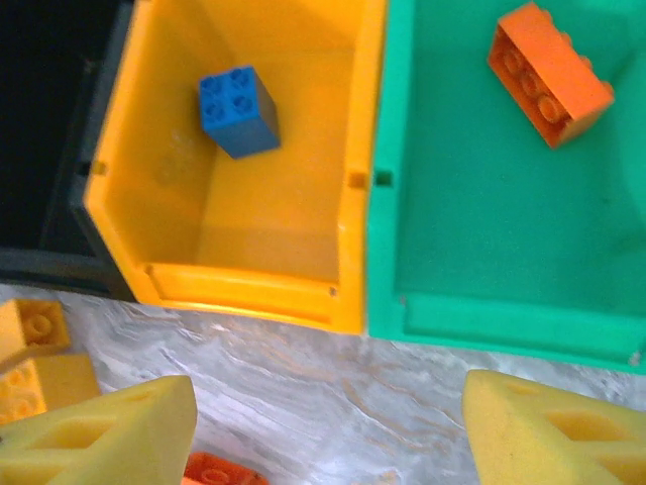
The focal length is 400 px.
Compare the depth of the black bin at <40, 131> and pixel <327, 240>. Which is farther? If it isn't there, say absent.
The black bin at <40, 131> is further.
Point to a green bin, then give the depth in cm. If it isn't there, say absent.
<485, 232>, 20.3 centimetres
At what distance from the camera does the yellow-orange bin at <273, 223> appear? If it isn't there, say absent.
About 23.0 centimetres from the camera.
